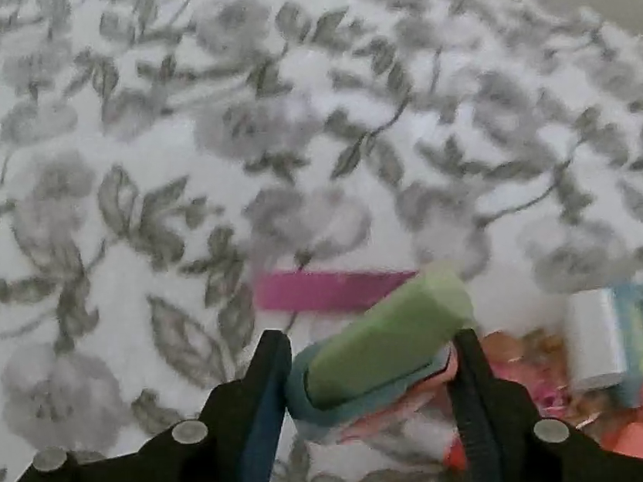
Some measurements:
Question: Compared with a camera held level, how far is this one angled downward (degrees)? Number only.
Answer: 62

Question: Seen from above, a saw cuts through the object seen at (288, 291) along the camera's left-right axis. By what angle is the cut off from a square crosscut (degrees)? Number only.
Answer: 87

